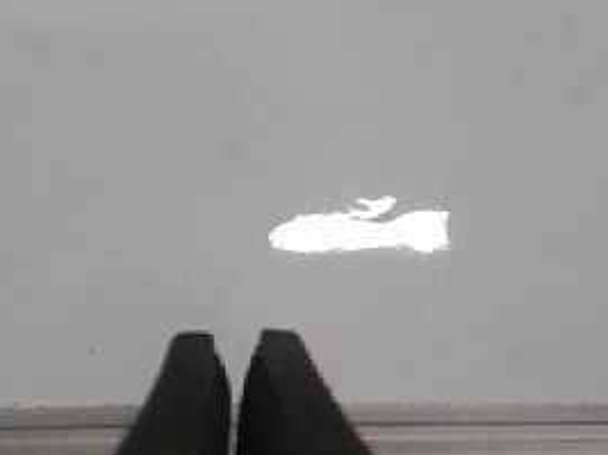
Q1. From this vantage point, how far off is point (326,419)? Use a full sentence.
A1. Point (326,419) appears at a camera distance of 0.096m.

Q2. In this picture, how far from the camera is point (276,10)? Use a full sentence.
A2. Point (276,10) has a depth from the camera of 0.168m.

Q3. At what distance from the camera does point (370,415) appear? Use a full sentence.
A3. In this image, the depth of point (370,415) is roughly 0.175m.

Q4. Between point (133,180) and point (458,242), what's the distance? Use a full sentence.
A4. Measured in 3D, the distance from point (133,180) to point (458,242) is 0.050m.

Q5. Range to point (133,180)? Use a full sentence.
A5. Point (133,180) has a depth from the camera of 0.168m.

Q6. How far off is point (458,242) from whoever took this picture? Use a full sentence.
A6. Point (458,242) has a depth from the camera of 0.173m.

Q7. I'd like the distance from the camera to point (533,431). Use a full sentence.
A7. In camera coordinates, point (533,431) has a depth of 0.176m.

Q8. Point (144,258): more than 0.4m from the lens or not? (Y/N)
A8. N

